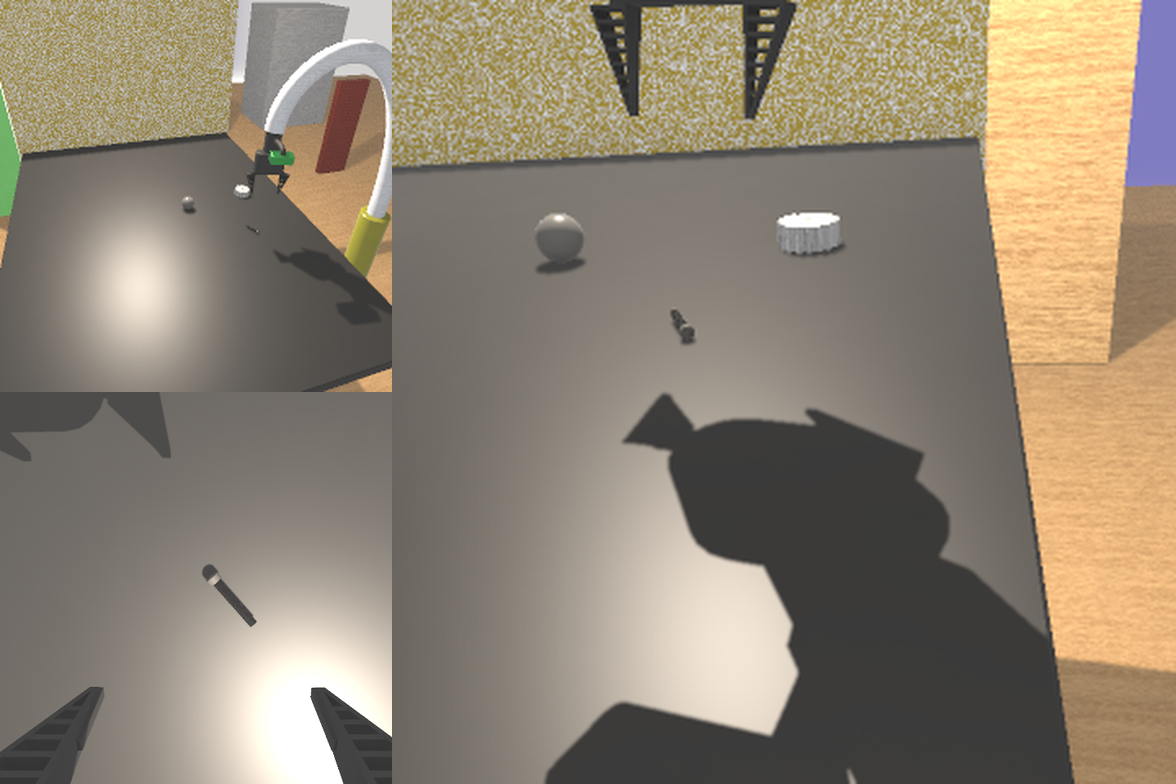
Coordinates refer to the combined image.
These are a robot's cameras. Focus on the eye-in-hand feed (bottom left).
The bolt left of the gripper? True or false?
False.
